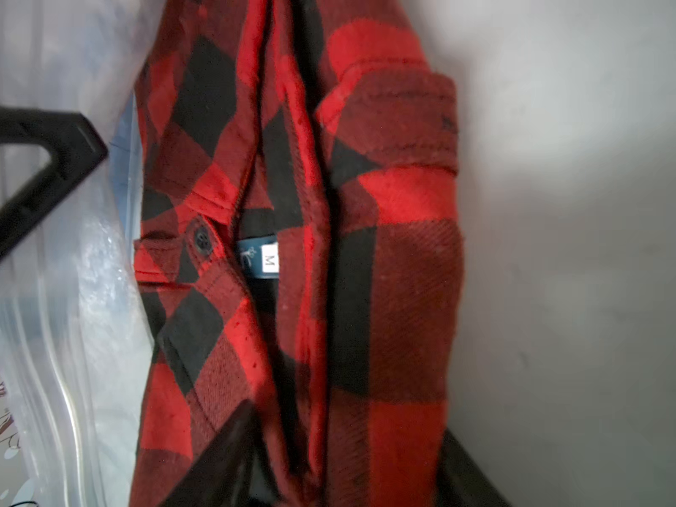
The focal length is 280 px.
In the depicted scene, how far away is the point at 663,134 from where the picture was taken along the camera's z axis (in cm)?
6.4

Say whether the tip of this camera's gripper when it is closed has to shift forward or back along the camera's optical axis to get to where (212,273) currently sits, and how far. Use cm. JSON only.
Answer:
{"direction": "forward", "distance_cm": 2.1}

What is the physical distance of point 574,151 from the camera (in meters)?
0.072

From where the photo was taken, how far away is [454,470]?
6.7cm

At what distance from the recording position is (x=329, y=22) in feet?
0.245

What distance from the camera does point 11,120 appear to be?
0.077m

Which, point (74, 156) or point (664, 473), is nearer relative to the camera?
point (664, 473)

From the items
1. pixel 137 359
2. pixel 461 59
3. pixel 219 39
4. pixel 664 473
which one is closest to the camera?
pixel 664 473

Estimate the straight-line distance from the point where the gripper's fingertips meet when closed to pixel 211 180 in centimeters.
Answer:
9.6

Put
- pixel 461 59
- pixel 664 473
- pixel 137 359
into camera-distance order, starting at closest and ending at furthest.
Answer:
1. pixel 664 473
2. pixel 461 59
3. pixel 137 359

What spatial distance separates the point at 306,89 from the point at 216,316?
0.083 metres

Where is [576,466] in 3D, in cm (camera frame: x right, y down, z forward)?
(5.9, 4.9, 7.3)

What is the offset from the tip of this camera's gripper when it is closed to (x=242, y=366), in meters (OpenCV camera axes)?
(-0.030, -0.014, 0.000)

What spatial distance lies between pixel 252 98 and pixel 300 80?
0.028 m

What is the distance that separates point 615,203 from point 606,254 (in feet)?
0.037

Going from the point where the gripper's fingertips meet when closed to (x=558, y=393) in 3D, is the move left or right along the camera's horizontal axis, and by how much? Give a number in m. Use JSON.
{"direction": "right", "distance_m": 0.060}

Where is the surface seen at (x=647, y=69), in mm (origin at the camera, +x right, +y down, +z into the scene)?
(68, -38, 65)

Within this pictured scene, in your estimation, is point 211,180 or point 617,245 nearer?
point 617,245

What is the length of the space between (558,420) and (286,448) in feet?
0.236

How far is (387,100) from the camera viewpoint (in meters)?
0.067

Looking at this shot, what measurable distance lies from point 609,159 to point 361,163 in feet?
0.189

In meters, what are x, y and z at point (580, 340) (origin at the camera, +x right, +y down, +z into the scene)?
(0.060, 0.020, 0.073)

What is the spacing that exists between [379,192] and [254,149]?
61mm

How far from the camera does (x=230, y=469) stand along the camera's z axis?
68 millimetres

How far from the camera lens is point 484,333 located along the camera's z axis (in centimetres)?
8.6

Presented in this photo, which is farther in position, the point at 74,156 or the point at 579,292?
the point at 74,156

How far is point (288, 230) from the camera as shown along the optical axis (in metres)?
0.085
